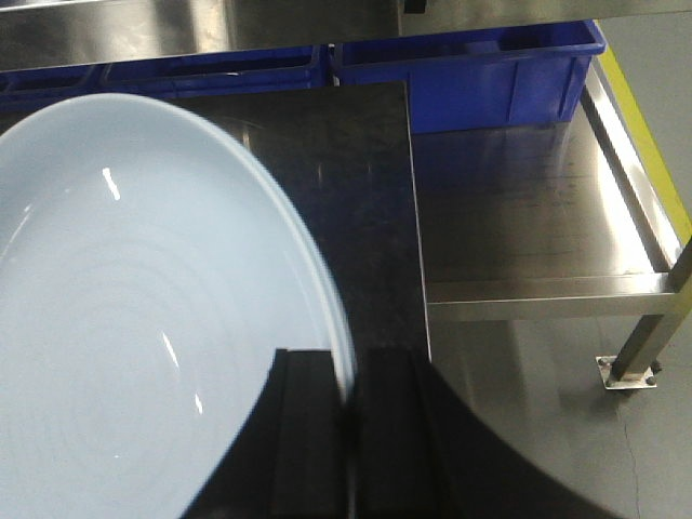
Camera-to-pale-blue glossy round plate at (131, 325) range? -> 170 millimetres
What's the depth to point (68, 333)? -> 176 millimetres
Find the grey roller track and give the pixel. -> Not found
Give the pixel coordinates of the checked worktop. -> No checked worktop in view
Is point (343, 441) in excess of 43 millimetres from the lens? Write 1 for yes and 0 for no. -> 1
